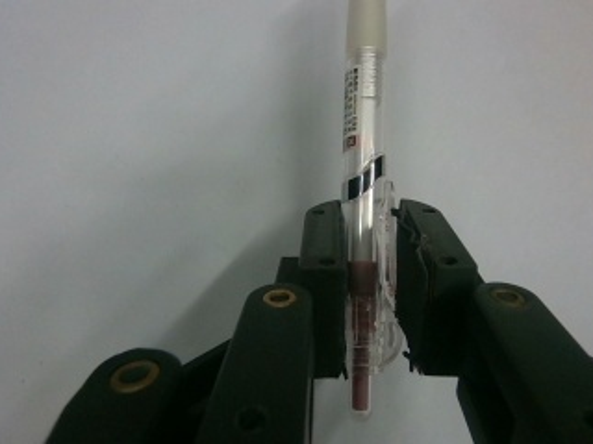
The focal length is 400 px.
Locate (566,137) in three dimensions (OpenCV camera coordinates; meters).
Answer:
(0.100, -0.032, 0.141)

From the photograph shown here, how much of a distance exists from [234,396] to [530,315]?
0.047 meters

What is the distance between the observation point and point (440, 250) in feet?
0.250

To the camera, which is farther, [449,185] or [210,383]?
[449,185]

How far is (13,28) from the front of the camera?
14.9cm

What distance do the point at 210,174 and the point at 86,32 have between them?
2.83 inches

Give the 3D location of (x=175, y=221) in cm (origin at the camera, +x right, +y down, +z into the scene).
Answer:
(-3.8, 0.0, 13.0)

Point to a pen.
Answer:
[364, 139]

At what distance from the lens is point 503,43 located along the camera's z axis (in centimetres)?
15.3

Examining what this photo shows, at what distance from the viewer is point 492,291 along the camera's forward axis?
0.069 metres

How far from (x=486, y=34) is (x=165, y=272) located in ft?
0.489

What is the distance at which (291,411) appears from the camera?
4.8 cm

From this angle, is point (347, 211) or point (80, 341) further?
point (80, 341)

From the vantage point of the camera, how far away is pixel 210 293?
12.3 centimetres

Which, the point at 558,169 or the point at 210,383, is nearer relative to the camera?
the point at 210,383

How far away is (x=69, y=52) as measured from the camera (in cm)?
14.7

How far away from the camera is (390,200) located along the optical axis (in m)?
0.092

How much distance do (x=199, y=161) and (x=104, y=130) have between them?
0.033m
